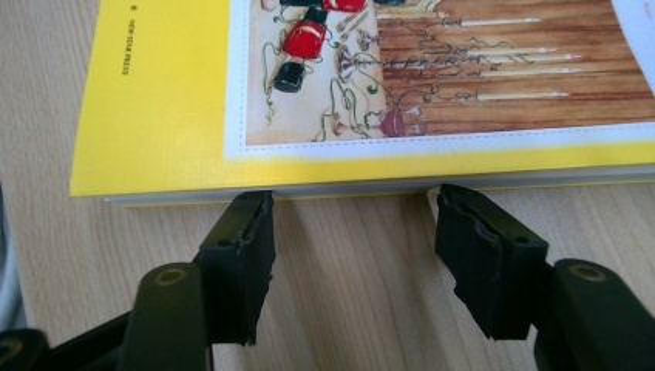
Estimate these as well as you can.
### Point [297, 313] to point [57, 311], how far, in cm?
It comes to 7.6 centimeters.

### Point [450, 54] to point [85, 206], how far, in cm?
It comes to 12.9 centimeters.

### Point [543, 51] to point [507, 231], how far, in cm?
It comes to 7.3 centimeters.

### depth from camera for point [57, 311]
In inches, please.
4.2 inches.

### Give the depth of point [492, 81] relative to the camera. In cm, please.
Point [492, 81] sits about 10.4 centimeters away.

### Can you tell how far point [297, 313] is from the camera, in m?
It's 0.106 meters away.

